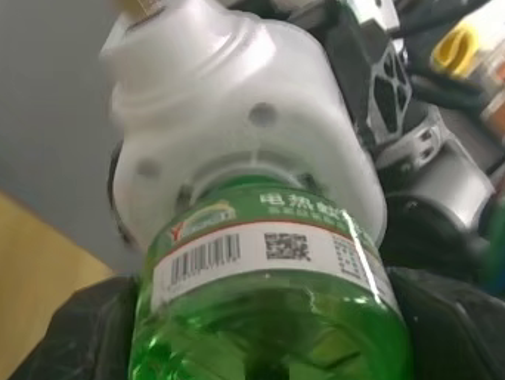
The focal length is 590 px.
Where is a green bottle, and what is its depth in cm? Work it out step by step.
Location: (272, 355)
Opposite edges: (136, 322), (403, 322)
Span in pixels = 403 - 136 = 267 px
True span: about 3.7 cm
Distance from the camera = focal length * true span / span in pixels = 590 * 3.7 / 267 = 8.2 cm
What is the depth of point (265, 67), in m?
0.110
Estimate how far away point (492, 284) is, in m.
0.273
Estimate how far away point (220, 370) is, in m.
0.086
